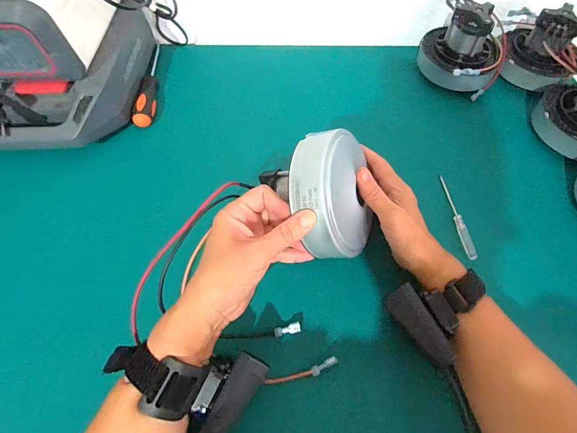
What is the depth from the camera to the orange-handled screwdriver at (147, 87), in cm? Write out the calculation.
Edges: (159, 45), (139, 127)
Physical span parallel to the image plane: about 12.7 cm
Span in pixels = sqrt((159 - 139)^2 + (127 - 45)^2) = 84 px
Focal length: about 320 px
Depth = focal length * physical span / span in pixels = 320 * 12.7 / 84 = 48.4 cm
